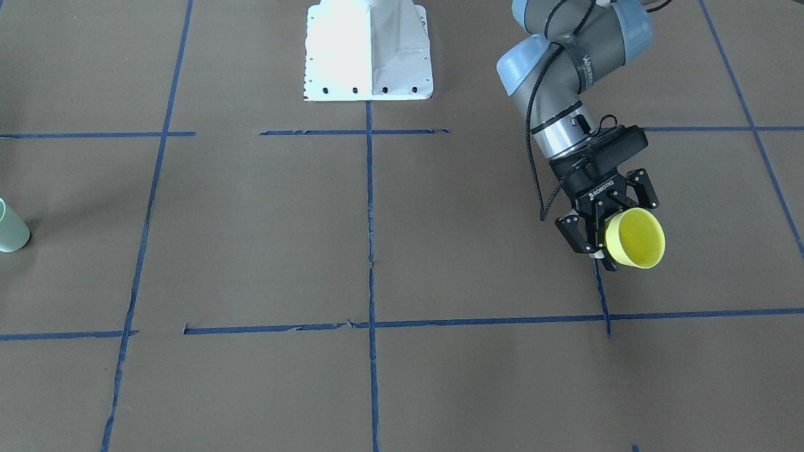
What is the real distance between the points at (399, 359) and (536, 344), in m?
0.231
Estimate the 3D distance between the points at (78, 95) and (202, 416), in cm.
70.9
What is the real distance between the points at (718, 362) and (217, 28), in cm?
117.9
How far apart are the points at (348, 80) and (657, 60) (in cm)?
69.1
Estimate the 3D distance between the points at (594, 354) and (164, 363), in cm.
69.9
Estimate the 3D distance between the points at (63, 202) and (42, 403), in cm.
35.8
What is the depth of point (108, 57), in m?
1.047
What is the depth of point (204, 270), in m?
0.857
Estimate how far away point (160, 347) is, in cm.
80.7
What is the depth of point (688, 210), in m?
0.958
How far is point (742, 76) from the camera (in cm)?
110.7
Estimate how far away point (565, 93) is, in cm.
64.5
